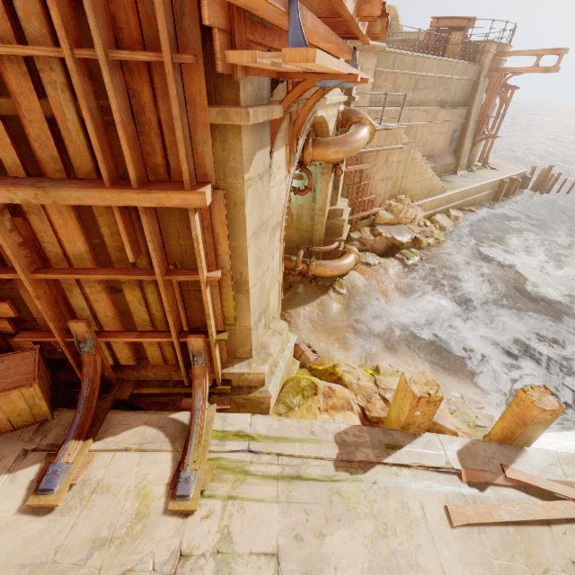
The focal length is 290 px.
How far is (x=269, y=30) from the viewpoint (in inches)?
99.7

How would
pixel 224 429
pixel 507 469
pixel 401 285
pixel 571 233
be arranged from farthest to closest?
pixel 571 233 > pixel 401 285 > pixel 507 469 > pixel 224 429

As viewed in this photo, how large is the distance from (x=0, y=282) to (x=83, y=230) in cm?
105

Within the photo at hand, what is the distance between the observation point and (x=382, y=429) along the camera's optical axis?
406 cm

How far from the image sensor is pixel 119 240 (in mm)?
2850

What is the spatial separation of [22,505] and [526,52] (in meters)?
25.5

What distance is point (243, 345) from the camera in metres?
3.91

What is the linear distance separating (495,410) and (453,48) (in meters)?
19.5

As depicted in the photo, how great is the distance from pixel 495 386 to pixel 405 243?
654 centimetres

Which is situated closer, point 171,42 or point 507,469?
point 171,42

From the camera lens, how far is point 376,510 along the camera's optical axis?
3.26 m

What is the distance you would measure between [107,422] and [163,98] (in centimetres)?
348

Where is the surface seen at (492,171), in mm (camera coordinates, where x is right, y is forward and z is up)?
(14839, 20781, 8410)

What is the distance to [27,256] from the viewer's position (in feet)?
9.21

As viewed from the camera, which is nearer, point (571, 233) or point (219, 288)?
point (219, 288)

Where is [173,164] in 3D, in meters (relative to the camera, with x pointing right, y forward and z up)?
(-0.98, 2.47, 1.05)

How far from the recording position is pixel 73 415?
3395mm

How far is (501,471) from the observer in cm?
397

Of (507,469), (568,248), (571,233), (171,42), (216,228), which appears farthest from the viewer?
(571,233)

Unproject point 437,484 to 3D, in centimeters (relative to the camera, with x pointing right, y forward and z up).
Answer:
(191, 366, -251)

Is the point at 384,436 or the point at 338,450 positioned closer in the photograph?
the point at 338,450

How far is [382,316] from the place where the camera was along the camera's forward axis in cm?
939

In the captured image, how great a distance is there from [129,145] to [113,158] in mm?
287
